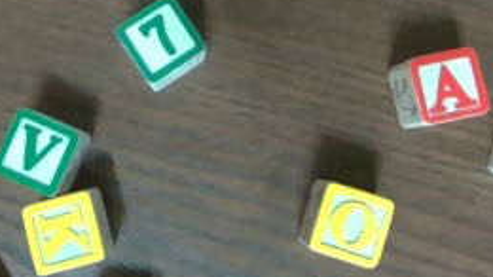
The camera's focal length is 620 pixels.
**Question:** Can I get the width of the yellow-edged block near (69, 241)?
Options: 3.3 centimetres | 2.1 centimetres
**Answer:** 3.3 centimetres

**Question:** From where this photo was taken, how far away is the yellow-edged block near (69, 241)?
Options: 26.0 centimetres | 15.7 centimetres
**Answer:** 26.0 centimetres

